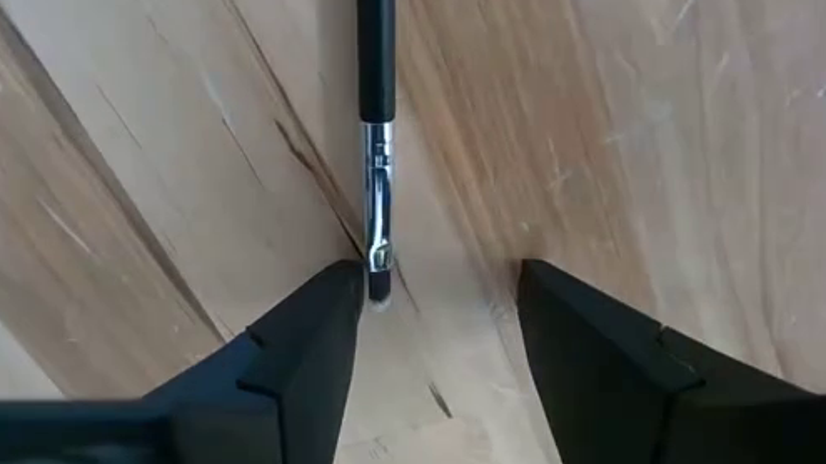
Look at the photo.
Prompt: Checking alignment with the black-handled brush @ <374, 35>: does the arm go left or right?
Response: left

Prompt: vertical offset of the black-handled brush @ <374, 35> from the tool axis in the gripper's own frame? No need to be exact. Say it as you would aloud.
Response: five centimetres up

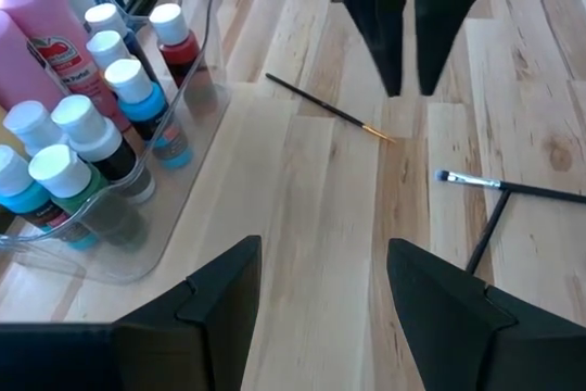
Prompt: Checking alignment with the orange ferrule @ <373, 131>: does the arm go left or right?
Response: right

